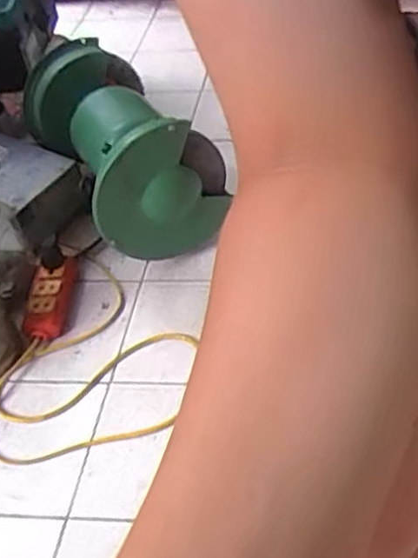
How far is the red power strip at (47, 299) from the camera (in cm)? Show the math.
Edges: (64, 256), (42, 342)
True span ≈ 13.7 cm
Span in the image = √((64 − 42)² + (342 − 256)²) = 89 px
Focal length ≈ 670 px
Depth = focal length × true span ÷ span in the image = 670 × 13.7 ÷ 89 = 103.1 cm
